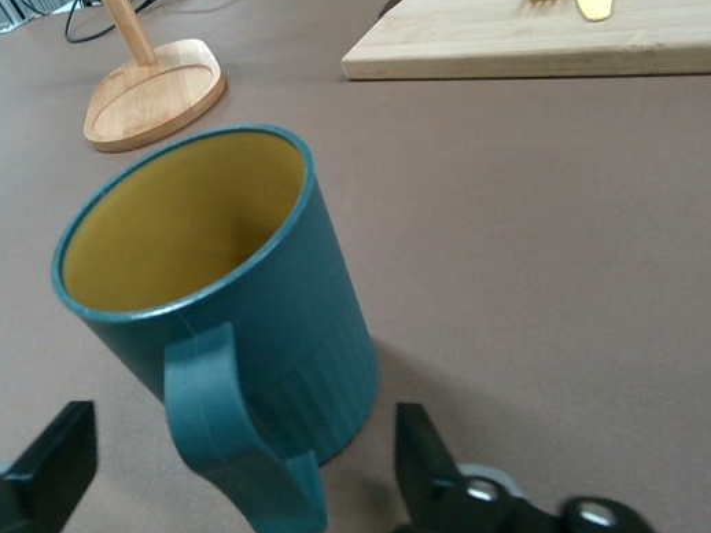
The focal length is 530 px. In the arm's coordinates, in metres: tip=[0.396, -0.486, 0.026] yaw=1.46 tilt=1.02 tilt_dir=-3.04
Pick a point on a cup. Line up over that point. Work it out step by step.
Cup: pixel (202, 263)
Going straight down, the gripper lands at: (245, 435)
Gap right in the image ~ -0.013 m
Gap up in the image ~ 0.066 m
Image right, in the arm's axes = (cos(yaw), sin(yaw)) = (cos(1.46), sin(1.46)) = (0.111, 0.994)
Image up, in the arm's axes = (-sin(yaw), cos(yaw)) = (-0.994, 0.111)
Move = gap right * image right + gap up * image up = -0.013 * (0.111, 0.994) + 0.066 * (-0.994, 0.111) = (-0.067, -0.006) m
New position = tip + move = (0.396, -0.486) + (-0.067, -0.006) = (0.329, -0.492) m
Length of the move = sqrt((-0.067)**2 + (-0.006)**2) = 0.067 m
Already lined up (within 0.02 m)? 0.067 >= 0.02, so no
